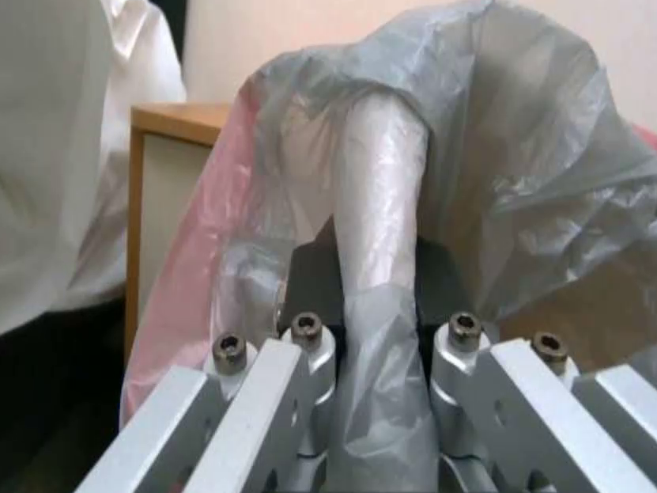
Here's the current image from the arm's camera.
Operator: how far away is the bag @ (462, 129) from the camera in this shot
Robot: about 13.5cm
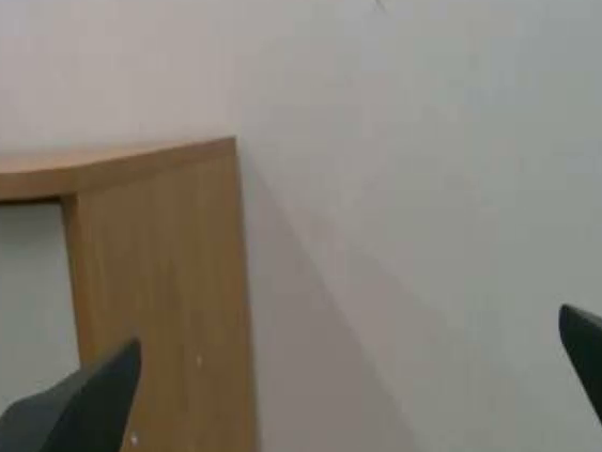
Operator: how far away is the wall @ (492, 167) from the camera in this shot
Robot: about 57.1cm
